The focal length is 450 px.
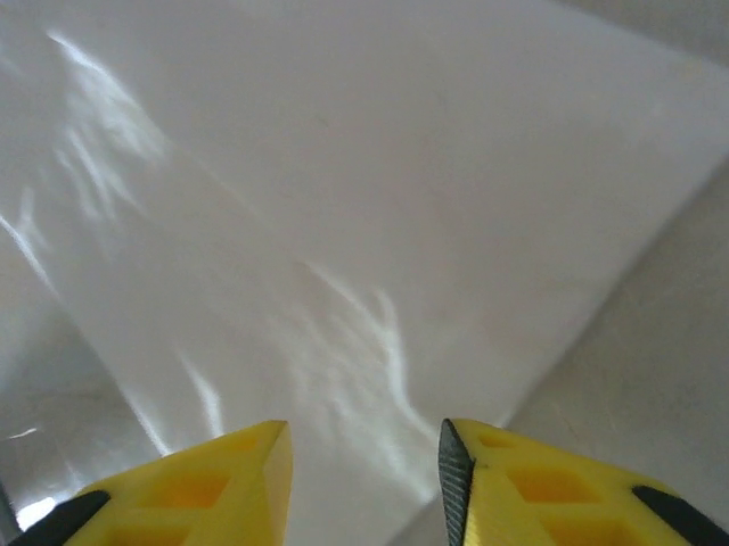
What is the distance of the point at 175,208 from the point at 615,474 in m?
0.20

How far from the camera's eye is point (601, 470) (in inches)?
2.68

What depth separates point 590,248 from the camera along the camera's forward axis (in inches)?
4.74

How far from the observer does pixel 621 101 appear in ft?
0.39

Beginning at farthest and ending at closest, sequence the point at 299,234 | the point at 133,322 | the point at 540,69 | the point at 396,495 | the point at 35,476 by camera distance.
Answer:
1. the point at 35,476
2. the point at 133,322
3. the point at 299,234
4. the point at 396,495
5. the point at 540,69

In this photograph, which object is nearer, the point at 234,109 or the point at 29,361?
the point at 234,109

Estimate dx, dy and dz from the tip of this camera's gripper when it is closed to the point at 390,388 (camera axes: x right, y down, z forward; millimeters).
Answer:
(9, 3, 58)

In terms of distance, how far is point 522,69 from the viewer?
13.0 cm

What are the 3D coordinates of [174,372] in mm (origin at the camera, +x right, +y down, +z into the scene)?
(-86, 46, 207)

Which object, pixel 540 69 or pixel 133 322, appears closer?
pixel 540 69

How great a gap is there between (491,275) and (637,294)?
3.8 centimetres

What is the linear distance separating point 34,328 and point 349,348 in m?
0.23

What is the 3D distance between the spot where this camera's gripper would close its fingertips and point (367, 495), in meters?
0.07

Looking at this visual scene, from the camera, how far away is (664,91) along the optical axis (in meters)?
0.11

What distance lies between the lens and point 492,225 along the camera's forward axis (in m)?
0.13

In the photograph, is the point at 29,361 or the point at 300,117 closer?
the point at 300,117

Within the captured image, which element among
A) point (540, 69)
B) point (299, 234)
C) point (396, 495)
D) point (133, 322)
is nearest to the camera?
point (540, 69)

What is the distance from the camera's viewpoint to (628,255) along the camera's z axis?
116mm

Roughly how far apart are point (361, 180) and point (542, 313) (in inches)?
2.94

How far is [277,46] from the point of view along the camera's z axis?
0.18 m

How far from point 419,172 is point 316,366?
7.9 cm

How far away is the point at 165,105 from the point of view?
216 mm

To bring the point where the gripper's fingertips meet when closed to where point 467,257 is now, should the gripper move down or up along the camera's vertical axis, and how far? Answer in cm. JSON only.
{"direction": "up", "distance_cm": 4.0}

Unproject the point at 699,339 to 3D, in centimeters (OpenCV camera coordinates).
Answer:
(8.3, 1.6, 10.8)

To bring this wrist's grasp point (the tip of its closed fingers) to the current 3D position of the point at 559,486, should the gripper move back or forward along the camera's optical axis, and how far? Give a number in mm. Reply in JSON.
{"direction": "back", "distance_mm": 22}

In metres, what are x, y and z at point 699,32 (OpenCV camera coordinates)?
(0.084, -0.060, 0.109)

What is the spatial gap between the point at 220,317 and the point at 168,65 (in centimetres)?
12.7
